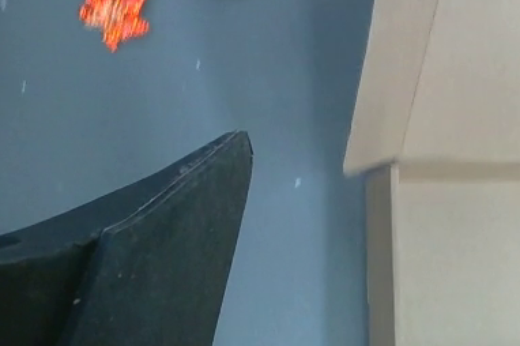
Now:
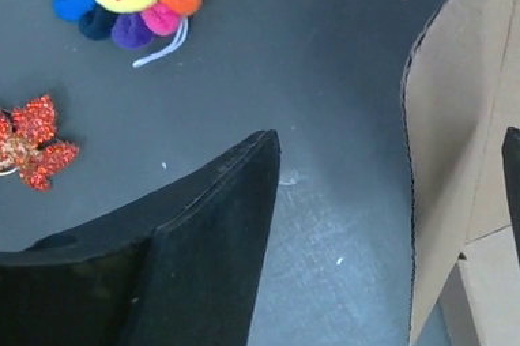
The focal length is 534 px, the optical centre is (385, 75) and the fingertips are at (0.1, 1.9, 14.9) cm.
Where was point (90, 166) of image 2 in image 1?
[151, 45]
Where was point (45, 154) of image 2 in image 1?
[126, 23]
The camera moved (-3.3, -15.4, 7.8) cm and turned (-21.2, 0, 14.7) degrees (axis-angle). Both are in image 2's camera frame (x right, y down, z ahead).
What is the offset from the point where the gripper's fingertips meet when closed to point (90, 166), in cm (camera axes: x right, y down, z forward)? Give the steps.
Match in image 1: (151, 45)
Lens distortion: small
Corrected for the turn = (151, 45) rotated by (21.2, 0, -14.7) degrees = (108, -96)
Shift in y = -96 - 166 = -262 px
Pixels from centre = -96 - 75 = -171 px
Depth = (focal length × move down - pixels from centre × move ahead) / shift = (534 × (-15.4) - (-171) × 7.8) / (-262) = (-8223.6 - (-1333.8)) / (-262) = -6889.8 / (-262) = 26.3 cm
Right of the camera ≈ -14.7 cm
Down from the camera ≈ 4.5 cm
Offset = (right, down, depth) - fingertips = (-14.7, 4.5, 26.3) - (0.1, 1.9, 14.9) = (-14.8, 2.6, 11.4) cm
Between the fingers? no
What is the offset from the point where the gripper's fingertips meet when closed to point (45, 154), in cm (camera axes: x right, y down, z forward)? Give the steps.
Match in image 1: (126, 23)
Lens distortion: small
Corrected for the turn = (126, 23) rotated by (21.2, 0, -14.7) degrees = (72, -114)
Shift in y = -114 - 154 = -268 px
Pixels from centre = -114 - 75 = -189 px
Depth = (focal length × move down - pixels from centre × move ahead) / shift = (534 × (-15.4) - (-189) × 7.8) / (-268) = (-8223.6 - (-1474.2)) / (-268) = -6749.4 / (-268) = 25.2 cm
Right of the camera ≈ -16.3 cm
Down from the camera ≈ 3.8 cm
Offset = (right, down, depth) - fingertips = (-16.3, 3.8, 25.2) - (0.1, 1.9, 14.9) = (-16.4, 1.9, 10.3) cm
Between the fingers? no
